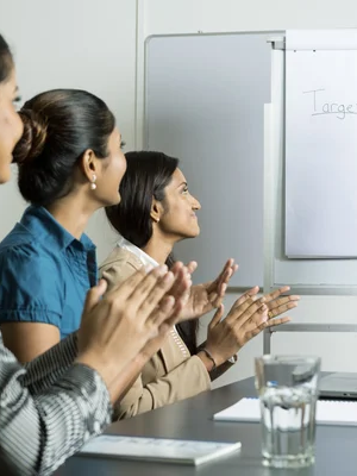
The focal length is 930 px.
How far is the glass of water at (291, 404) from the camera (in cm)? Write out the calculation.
Opposite edges: (287, 355), (287, 468)
Actual size ≈ 13.6 cm
Size in pixels = 468 - 355 = 113 px
Depth = focal length * actual size / size in pixels = 930 * 13.6 / 113 = 111.9 cm
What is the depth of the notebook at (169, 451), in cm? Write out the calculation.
Opposite edges: (83, 446), (234, 455)
Actual size ≈ 20.0 cm
Size in pixels = sqrt((234 - 83)^2 + (455 - 446)^2) = 151 px
Depth = focal length * actual size / size in pixels = 930 * 20.0 / 151 = 123.2 cm
